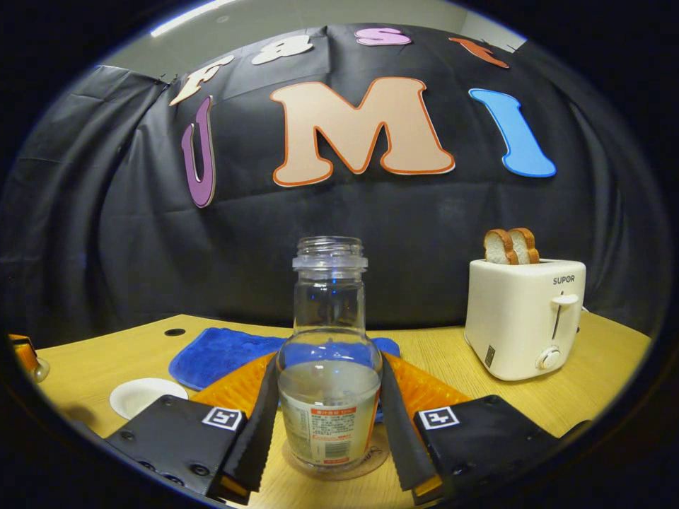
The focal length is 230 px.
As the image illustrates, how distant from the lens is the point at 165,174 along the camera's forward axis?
52.1cm

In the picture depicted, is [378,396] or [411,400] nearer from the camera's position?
[411,400]

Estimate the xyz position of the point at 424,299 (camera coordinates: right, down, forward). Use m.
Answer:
(0.174, 0.103, 0.432)

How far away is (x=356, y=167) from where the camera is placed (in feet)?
1.34

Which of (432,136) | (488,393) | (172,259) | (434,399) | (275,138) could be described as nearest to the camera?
(434,399)

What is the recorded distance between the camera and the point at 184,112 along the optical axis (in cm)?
51.3

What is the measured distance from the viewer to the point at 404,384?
0.307 ft

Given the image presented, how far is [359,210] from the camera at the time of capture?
16.70 inches

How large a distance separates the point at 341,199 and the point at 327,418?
40.5cm

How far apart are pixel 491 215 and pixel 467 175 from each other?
0.10m

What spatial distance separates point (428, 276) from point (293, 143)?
0.42 meters

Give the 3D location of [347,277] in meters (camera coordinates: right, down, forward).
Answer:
(0.004, 0.012, 0.105)

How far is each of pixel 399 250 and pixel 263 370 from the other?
36.1 cm

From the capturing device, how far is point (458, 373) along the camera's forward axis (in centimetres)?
25.7

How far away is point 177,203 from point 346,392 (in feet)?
2.20

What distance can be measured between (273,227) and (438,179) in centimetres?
35.8

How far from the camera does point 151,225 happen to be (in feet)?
1.79

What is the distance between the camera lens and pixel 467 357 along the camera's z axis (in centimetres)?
29.9

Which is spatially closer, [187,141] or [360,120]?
[360,120]

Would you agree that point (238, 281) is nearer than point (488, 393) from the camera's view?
No

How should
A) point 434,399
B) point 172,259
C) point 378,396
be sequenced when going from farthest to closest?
point 172,259 → point 378,396 → point 434,399

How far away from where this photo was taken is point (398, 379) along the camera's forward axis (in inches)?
3.97

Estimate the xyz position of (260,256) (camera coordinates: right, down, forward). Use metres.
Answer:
(-0.176, 0.006, 0.483)
